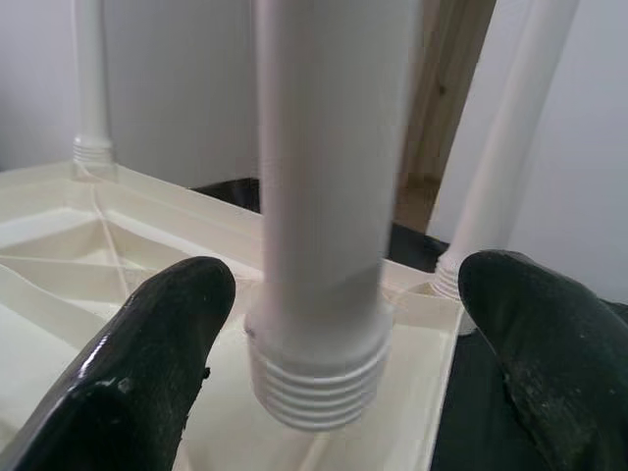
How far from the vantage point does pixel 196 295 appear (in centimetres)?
8.1

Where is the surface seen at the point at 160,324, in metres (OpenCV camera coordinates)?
(-0.026, 0.016, 0.068)

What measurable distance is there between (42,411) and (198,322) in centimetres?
2.9

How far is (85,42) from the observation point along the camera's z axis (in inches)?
18.64

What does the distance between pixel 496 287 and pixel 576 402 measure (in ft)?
0.09

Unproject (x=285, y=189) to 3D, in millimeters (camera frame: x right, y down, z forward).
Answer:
(-5, -8, 78)

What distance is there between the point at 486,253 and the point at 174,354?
0.07 metres

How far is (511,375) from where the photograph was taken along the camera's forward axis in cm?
7.6

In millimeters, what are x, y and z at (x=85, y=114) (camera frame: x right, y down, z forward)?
(-282, -145, 490)

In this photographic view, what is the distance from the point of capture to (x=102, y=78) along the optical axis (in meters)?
0.49

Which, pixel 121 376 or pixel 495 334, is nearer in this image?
pixel 121 376

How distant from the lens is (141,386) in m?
0.06

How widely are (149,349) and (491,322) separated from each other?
6.9 centimetres

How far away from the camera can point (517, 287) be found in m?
0.08

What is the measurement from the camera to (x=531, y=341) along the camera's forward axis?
0.238ft

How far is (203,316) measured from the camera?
0.08 m

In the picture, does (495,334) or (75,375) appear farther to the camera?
(495,334)

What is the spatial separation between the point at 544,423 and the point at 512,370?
1.1 cm

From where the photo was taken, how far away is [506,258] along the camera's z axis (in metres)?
0.09
